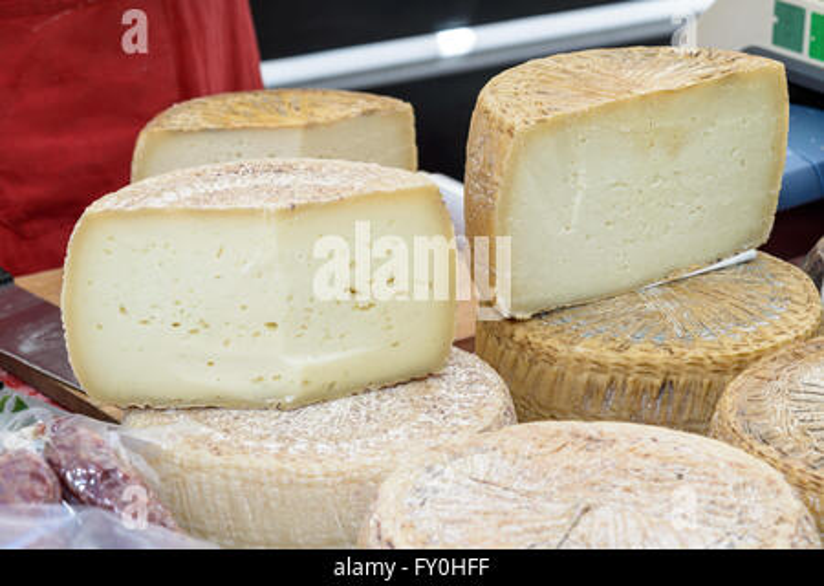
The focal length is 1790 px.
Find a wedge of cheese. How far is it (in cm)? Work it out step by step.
Pixel: (260, 284)
Endpoints: (63, 306), (451, 262)
Span in the image = sqrt((451 - 63)**2 + (306 - 262)**2) = 390 px
True span ~ 19.9 cm
Distance = focal length * true span / span in the image = 1790 * 19.9 / 390 = 91.3 cm
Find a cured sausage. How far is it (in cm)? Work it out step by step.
Pixel: (99, 473)
Endpoints: (48, 431), (176, 530)
Span in the image = sqrt((176 - 48)**2 + (530 - 431)**2) = 162 px
True span ~ 7.3 cm
Distance = focal length * true span / span in the image = 1790 * 7.3 / 162 = 80.7 cm
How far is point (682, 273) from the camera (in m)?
1.057
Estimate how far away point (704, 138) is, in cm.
102.7
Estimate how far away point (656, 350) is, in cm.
96.9
